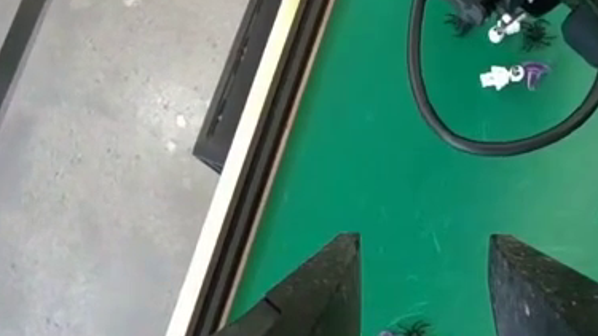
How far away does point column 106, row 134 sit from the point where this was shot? 58.7 in.
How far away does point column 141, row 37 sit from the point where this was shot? 59.1 in.
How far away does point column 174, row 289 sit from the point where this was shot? 54.5 in.
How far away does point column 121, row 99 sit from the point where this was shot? 58.7 in.
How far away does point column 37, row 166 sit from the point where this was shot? 60.6 in.
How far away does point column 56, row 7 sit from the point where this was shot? 62.5 in.
